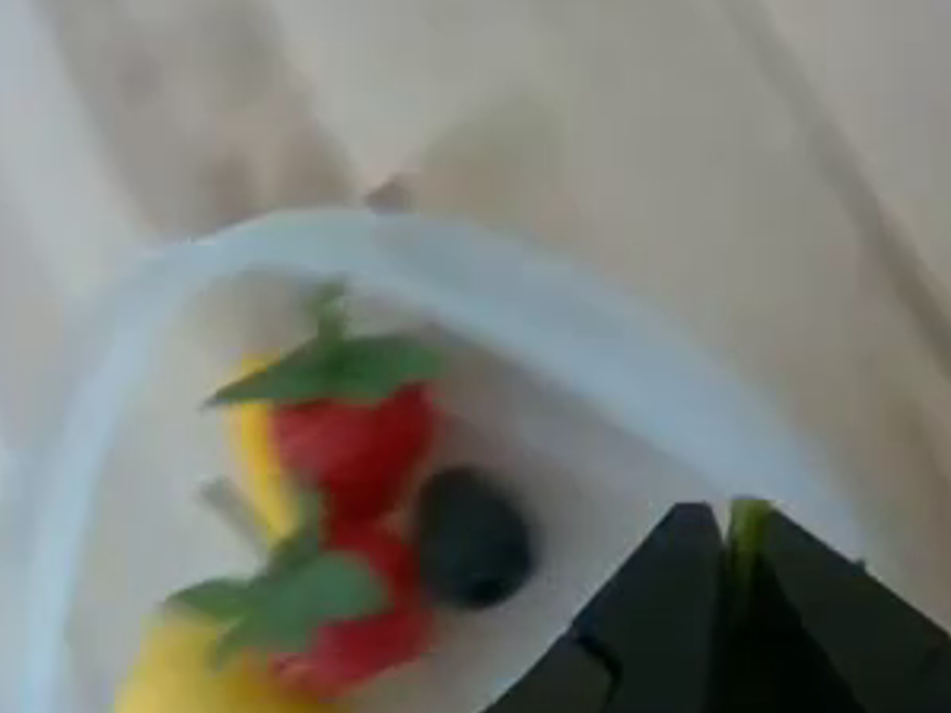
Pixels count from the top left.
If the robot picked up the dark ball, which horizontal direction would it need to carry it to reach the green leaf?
right
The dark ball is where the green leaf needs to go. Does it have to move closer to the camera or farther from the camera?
farther
